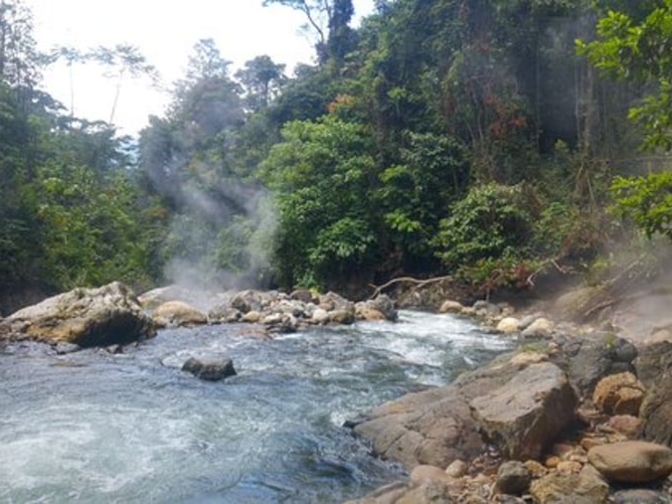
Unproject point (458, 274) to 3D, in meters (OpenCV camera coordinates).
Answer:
(3.50, 0.65, 16.80)

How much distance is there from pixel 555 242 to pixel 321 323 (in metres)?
6.62

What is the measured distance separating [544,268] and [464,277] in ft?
7.45

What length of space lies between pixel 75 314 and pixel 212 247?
14641 mm

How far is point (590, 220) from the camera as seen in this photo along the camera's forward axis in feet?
48.0

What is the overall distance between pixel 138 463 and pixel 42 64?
2906cm

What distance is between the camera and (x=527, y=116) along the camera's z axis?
60.9 feet

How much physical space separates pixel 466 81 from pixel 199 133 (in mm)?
17994

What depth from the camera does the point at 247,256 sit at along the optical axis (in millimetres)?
23587

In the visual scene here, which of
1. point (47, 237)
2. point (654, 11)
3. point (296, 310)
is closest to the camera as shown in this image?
point (654, 11)

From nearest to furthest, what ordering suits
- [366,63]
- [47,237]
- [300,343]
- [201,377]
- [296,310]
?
[201,377] → [300,343] → [296,310] → [47,237] → [366,63]

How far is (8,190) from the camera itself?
17.6 meters

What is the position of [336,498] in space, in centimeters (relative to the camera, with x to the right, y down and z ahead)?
(0, 190, 450)

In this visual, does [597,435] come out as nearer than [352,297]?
Yes

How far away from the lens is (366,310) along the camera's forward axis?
584 inches

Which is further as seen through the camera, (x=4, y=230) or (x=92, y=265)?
(x=92, y=265)

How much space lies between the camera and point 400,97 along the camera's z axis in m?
20.3

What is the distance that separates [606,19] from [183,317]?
11.4 metres

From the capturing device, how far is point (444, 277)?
17.5 metres

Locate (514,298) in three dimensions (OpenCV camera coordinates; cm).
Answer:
(474, 124, 1569)

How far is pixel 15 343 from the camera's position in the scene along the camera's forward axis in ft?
34.6

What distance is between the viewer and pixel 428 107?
20060 millimetres

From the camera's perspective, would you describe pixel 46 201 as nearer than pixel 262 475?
No
